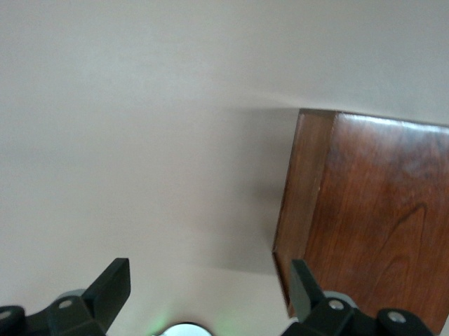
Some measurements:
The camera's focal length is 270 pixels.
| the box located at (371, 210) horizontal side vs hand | right |
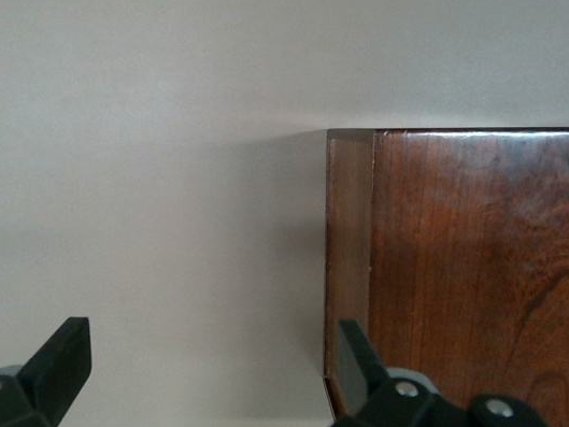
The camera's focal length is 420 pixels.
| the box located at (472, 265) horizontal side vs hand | right |
